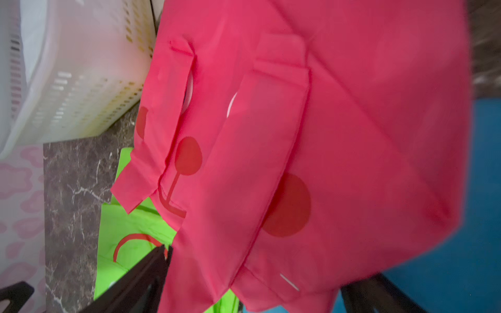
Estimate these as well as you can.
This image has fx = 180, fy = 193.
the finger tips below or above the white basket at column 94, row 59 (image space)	Below
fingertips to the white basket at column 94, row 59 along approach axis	11.4 cm
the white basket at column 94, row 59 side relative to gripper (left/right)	Left
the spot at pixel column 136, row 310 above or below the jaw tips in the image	Below
